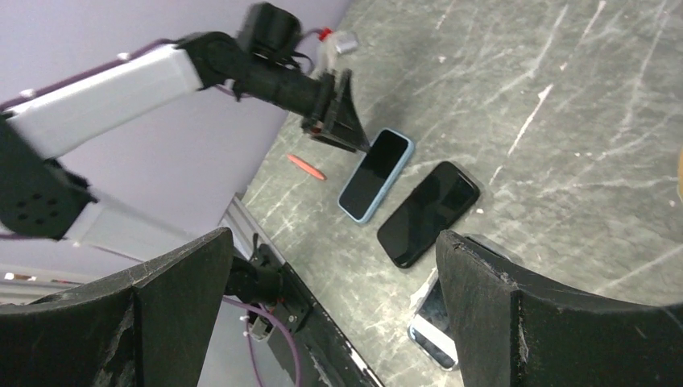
Query: What's the left-right separation from the fingertips to the light blue case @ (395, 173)?
Result: right: 3.0 inches
Query: How far should I advance the hand so its fingertips are level with the light blue case?
Result: around 11.2 inches
